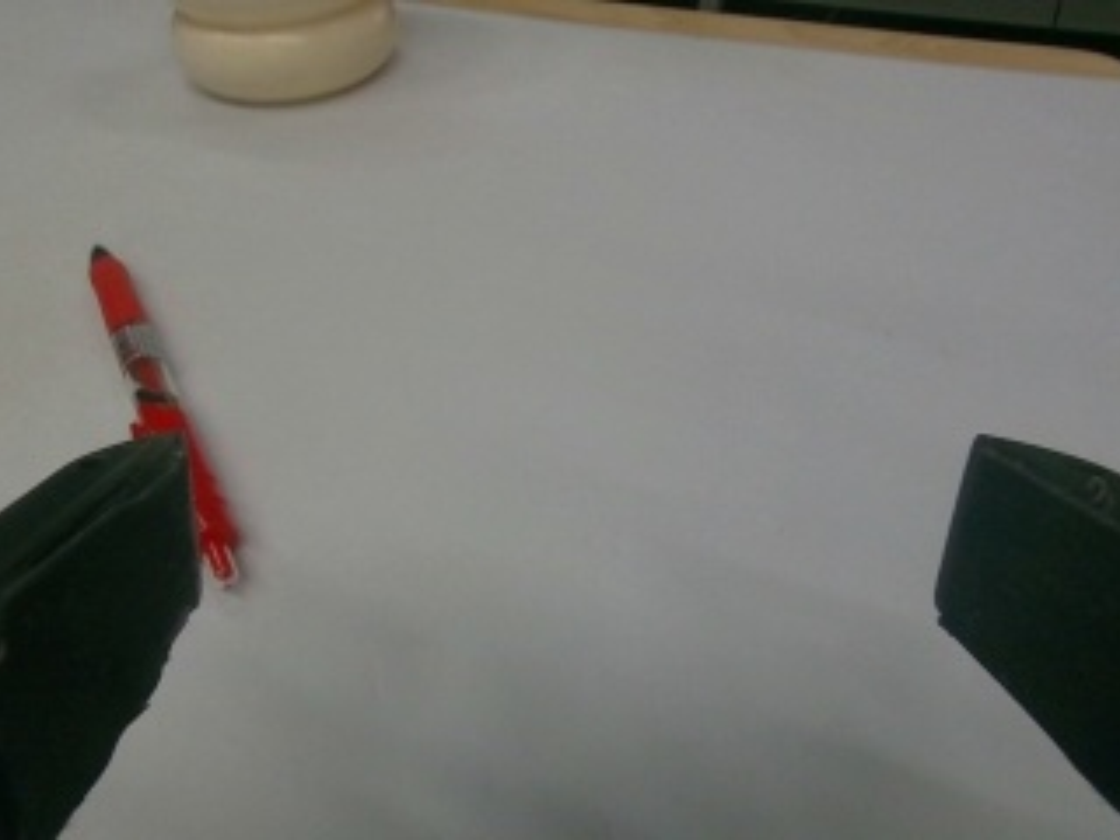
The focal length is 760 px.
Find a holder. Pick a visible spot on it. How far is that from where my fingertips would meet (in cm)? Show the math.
Where the fingertips would meet: pixel (549, 464), depth ≈ 11.2 cm
Holder: pixel (285, 40), depth ≈ 31.3 cm
Forward = object depth − fingertip depth = 31.3 − 11.2 = 20.1 cm
Right of the fingertips ≈ -9.3 cm
Down from the fingertips ≈ -16.4 cm
Straight-line distance = √(forward² + right² + down²) = √(20.1² + (-9.3)² + (-16.4)²) = 27.6 cm
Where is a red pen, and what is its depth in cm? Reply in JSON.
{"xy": [159, 397], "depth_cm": 19.4}
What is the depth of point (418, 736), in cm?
14.1
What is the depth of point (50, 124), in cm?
33.0
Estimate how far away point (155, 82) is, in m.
0.358
